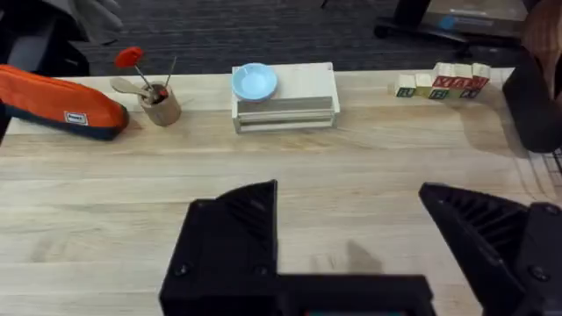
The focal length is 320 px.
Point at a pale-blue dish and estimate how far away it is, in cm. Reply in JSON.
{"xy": [255, 81], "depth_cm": 56.0}
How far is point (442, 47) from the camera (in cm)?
184.2
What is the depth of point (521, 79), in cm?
53.2
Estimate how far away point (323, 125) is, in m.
0.583
